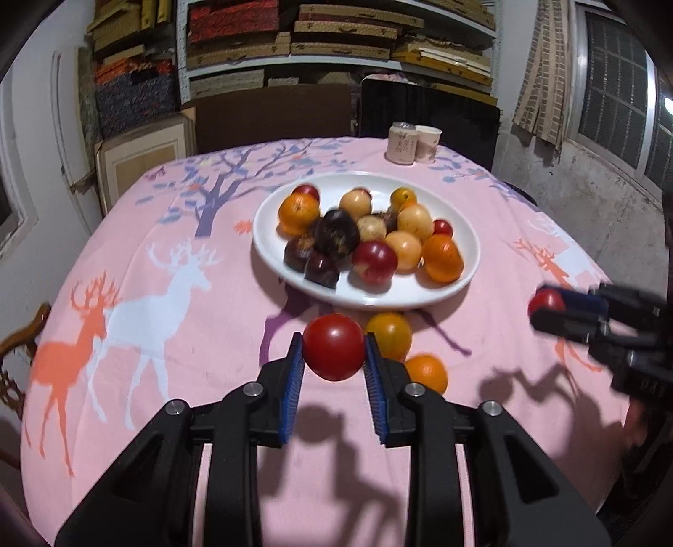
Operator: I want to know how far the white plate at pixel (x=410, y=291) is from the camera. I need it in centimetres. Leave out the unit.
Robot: 23.9
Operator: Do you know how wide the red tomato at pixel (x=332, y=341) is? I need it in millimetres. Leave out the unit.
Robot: 27
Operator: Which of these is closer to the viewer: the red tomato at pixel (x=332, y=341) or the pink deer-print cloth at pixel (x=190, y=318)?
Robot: red tomato
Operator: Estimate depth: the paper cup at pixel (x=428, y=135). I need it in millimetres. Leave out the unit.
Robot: 494
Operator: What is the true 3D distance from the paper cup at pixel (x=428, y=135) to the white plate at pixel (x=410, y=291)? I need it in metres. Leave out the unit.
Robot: 0.444
